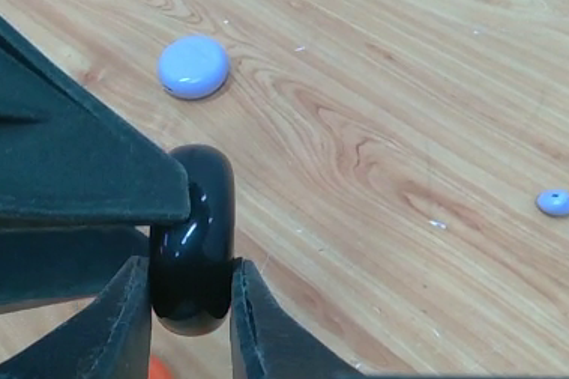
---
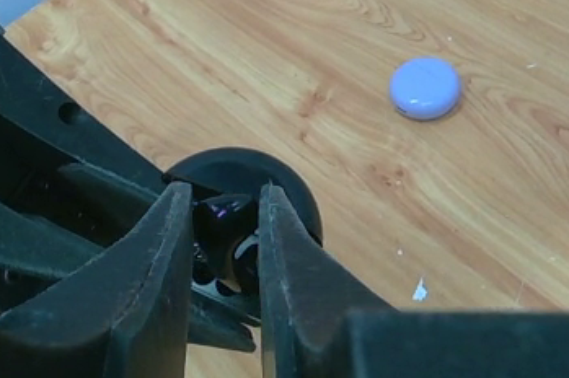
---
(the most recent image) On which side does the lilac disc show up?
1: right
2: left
1

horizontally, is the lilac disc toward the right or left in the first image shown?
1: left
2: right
1

